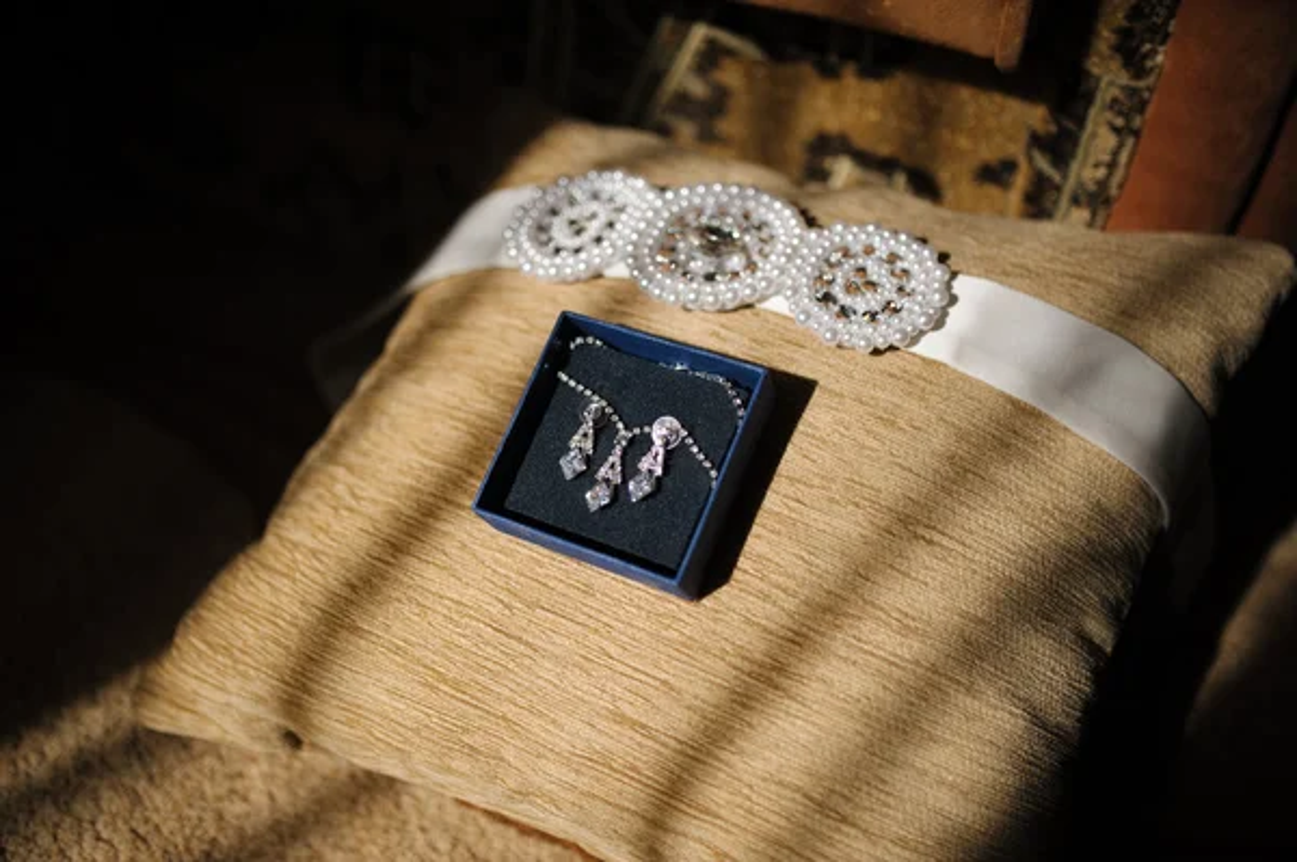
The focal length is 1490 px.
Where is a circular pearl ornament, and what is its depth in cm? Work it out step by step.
Location: (716, 247)
Opposite edges: (630, 264), (803, 232)
Size in the image = √((803 − 630)² + (264 − 232)²) = 176 px
Real size ≈ 6.2 cm
Depth = focal length × real size ÷ size in the image = 1490 × 6.2 ÷ 176 = 52.5 cm
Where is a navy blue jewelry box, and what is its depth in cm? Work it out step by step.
Location: (625, 523)
Opposite edges: (474, 510), (768, 413)
Size in the image = √((768 − 474)² + (510 − 413)²) = 310 px
Real size ≈ 10.1 cm
Depth = focal length × real size ÷ size in the image = 1490 × 10.1 ÷ 310 = 48.5 cm
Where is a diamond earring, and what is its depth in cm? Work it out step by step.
Location: (656, 456)
Opposite edges: (634, 502), (673, 418)
Size in the image = √((673 − 634)² + (502 − 418)²) = 93 px
Real size ≈ 3.1 cm
Depth = focal length × real size ÷ size in the image = 1490 × 3.1 ÷ 93 = 49.7 cm
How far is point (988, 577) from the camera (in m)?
0.474
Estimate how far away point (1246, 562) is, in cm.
67.3
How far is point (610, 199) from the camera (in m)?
0.547
